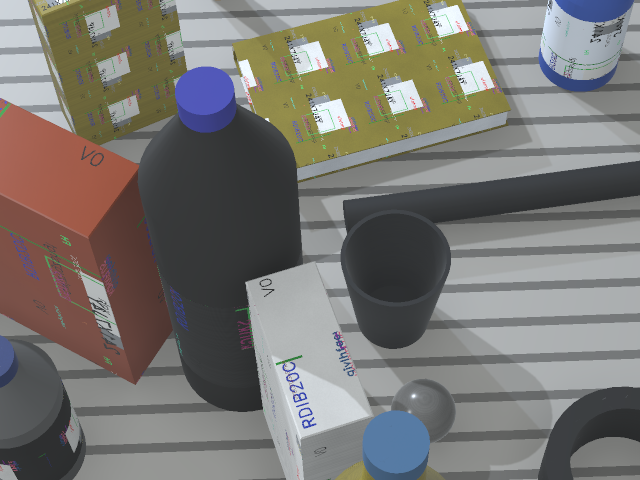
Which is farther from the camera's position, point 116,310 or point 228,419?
point 228,419

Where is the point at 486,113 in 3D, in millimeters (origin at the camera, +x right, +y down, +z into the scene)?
(123, -93, 1075)

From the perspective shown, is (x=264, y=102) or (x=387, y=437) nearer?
(x=387, y=437)

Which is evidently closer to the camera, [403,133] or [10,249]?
[10,249]

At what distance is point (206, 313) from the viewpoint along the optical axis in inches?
33.84

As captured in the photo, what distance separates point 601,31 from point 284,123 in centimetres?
23.8

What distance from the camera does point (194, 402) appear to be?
3.244 feet

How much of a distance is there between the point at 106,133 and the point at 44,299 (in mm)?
181

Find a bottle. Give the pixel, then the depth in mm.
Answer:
(218, 229), 778 mm

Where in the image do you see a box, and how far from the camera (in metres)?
[306, 375], 0.790 metres

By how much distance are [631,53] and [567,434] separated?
346mm

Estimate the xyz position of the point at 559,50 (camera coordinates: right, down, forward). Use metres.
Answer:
(0.177, -0.140, 1.077)

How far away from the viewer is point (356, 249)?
3.179ft

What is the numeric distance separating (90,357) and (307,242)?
17.5 centimetres

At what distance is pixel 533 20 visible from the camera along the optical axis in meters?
1.143

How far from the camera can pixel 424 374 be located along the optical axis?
3.266 feet

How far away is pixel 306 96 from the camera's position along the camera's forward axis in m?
1.086

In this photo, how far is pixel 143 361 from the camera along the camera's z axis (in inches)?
38.93

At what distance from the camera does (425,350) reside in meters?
1.004
